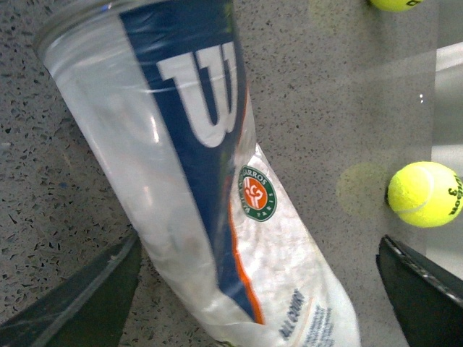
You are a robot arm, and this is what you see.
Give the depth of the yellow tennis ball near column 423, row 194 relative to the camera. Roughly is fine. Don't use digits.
Twenty-seven centimetres.
